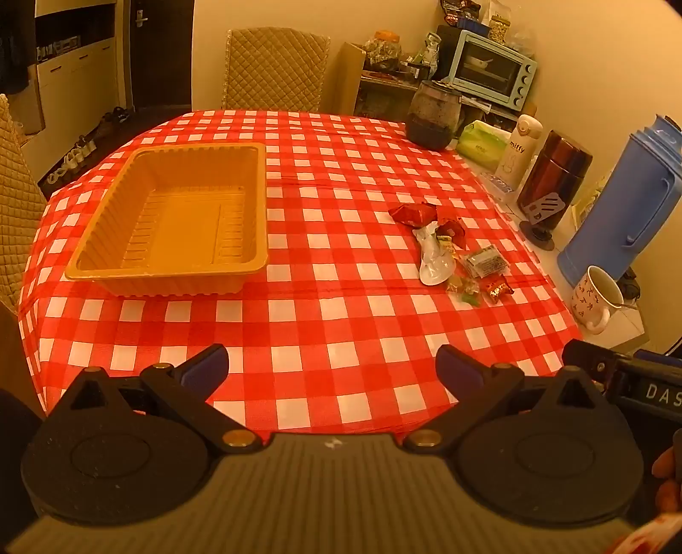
Distance of the red checked cloth near x=341, y=171 from the lens?
a. 128.2 centimeters b. 56.1 centimeters c. 84.8 centimeters
b

Out of the surface at x=299, y=34 and the desk near x=323, y=298, which is closer in?
a. the desk near x=323, y=298 b. the surface at x=299, y=34
a

Compute the norm of the vector from the red checked cloth near x=341, y=171 to the desk near x=323, y=298.
a. 59.1 centimeters b. 30.0 centimeters
b

What distance separates the orange tray near x=170, y=221 from the camera?
a. 39.9 centimeters b. 77.6 centimeters
a

